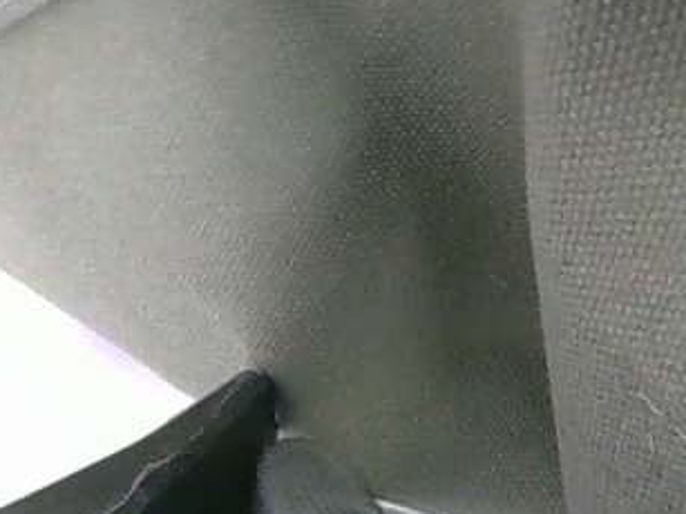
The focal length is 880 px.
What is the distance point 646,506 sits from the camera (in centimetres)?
8.0

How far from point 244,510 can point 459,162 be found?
6.2cm

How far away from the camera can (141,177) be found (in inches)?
4.83

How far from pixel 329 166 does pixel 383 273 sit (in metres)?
0.02

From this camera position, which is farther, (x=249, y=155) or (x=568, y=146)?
(x=249, y=155)

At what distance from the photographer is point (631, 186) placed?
0.07m

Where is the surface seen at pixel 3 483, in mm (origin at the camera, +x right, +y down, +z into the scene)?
(-94, 64, 255)

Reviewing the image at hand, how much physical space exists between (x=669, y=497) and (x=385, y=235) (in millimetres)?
50

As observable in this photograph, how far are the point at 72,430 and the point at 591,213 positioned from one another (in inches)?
8.40

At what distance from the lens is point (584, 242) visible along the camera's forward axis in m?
0.08

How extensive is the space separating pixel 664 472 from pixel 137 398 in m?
0.20

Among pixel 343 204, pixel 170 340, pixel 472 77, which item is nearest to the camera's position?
pixel 472 77

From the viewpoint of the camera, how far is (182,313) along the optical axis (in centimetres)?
13.3

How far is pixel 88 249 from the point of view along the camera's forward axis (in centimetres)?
13.6

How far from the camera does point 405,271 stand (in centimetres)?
11.5

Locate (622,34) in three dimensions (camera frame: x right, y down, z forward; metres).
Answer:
(0.023, -0.018, 0.069)

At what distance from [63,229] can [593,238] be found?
8.7 cm

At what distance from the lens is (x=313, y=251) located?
117 mm

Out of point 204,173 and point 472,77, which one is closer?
point 472,77

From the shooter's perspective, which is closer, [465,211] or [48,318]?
[465,211]

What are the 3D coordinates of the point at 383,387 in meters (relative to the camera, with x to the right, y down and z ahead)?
(0.006, 0.019, 0.127)

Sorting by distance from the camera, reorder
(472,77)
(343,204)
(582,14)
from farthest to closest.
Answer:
(343,204)
(472,77)
(582,14)

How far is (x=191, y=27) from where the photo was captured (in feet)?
0.34
